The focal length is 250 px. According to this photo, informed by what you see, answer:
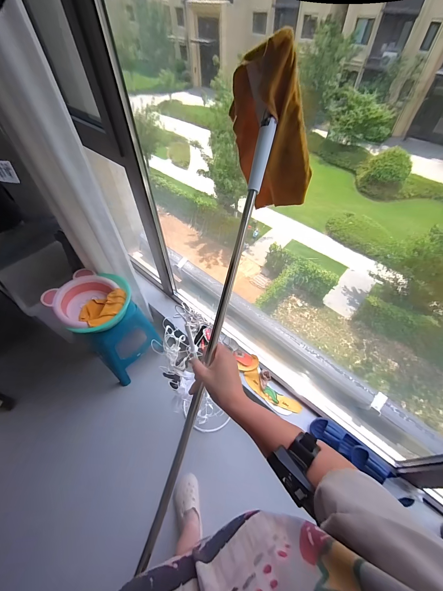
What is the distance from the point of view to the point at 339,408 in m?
1.273

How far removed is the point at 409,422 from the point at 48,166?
1.736 m

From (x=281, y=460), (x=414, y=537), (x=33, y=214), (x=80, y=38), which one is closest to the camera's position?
(x=414, y=537)

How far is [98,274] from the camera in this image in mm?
1221

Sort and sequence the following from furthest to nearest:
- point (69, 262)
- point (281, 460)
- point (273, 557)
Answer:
point (69, 262) > point (281, 460) > point (273, 557)

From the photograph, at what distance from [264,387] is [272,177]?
101.7cm

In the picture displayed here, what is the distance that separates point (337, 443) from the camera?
1.086 meters

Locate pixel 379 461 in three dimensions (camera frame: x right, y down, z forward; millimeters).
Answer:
(656, 689, 1030)

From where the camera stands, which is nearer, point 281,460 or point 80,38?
point 281,460

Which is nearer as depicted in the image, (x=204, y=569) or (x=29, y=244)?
(x=204, y=569)

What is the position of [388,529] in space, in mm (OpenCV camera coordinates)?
(128, 180, 190)

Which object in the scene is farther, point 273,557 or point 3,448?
point 3,448

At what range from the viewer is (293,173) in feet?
1.871

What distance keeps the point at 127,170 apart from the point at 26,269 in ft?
2.656

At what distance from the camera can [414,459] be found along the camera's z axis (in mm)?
1051

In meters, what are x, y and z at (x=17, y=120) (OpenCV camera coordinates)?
(-0.600, -0.514, 0.728)

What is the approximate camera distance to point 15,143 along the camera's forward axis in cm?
79.6

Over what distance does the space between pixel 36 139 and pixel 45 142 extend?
0.025 meters

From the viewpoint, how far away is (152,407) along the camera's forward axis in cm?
154.7

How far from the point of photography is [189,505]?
3.524ft

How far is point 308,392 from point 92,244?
1.317 m

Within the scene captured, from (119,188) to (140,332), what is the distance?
0.894 meters

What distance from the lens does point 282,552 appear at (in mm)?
221
